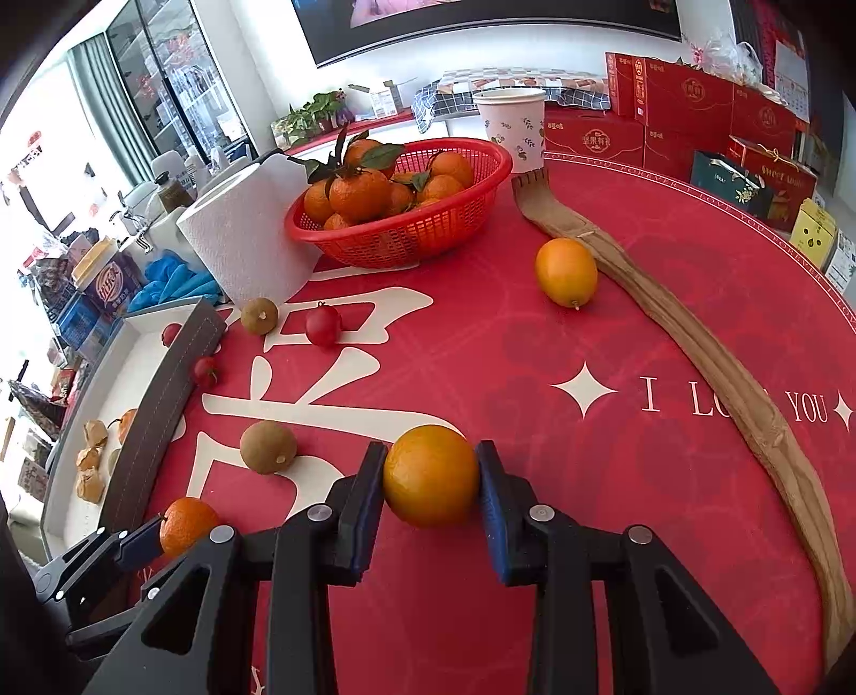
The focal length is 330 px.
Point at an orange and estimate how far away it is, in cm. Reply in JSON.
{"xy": [432, 466], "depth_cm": 9.5}
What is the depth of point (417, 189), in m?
0.22
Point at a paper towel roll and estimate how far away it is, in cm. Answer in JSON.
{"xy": [236, 230], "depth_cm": 17.9}
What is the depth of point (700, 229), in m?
0.18
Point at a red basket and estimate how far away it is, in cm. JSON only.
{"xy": [408, 237], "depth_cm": 18.1}
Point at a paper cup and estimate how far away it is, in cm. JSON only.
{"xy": [512, 114], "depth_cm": 22.6}
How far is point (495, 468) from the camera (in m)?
0.10
